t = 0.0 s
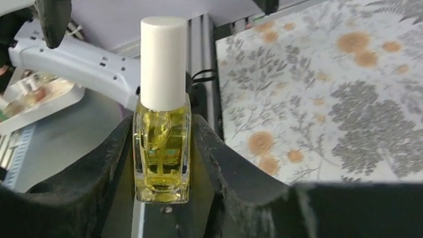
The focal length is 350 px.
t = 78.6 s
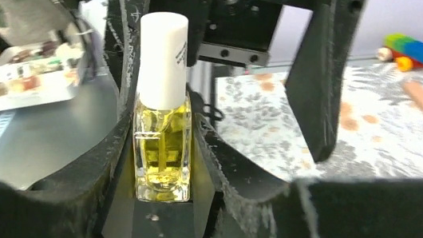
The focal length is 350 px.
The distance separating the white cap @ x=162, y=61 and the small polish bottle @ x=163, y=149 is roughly 3.1 cm.
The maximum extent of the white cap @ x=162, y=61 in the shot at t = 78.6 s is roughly 3.3 cm.
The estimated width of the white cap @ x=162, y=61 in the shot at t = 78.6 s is 1.5 cm.
